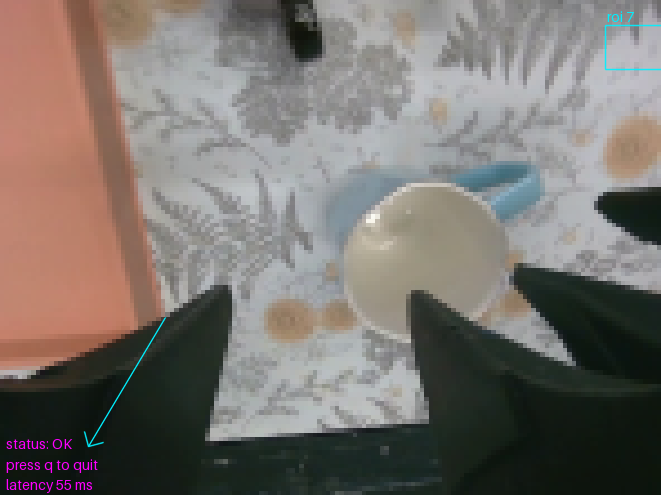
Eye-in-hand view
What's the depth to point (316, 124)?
It's roughly 27.8 centimeters from the lens.
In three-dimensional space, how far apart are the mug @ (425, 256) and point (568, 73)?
Roughly 17.6 centimeters.
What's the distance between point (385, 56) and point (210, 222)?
Looks like 16.5 centimeters.
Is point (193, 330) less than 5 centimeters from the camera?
no
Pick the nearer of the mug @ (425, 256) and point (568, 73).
I'd say the mug @ (425, 256).
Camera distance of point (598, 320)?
Approximately 14.0 centimeters.
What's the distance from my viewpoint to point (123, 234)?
I'd say 26.2 centimeters.
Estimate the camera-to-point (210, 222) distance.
Maybe 29.3 centimeters.
